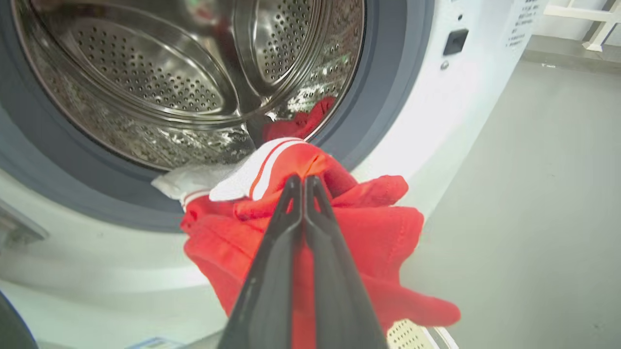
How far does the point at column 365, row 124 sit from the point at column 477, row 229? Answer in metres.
0.520 metres.

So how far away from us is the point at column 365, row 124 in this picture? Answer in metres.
0.306 metres.

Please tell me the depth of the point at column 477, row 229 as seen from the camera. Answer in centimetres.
61.1 centimetres.

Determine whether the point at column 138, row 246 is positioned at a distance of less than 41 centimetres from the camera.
Yes.

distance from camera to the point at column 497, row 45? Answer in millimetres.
239 millimetres.

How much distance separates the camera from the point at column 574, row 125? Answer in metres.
0.850 metres.

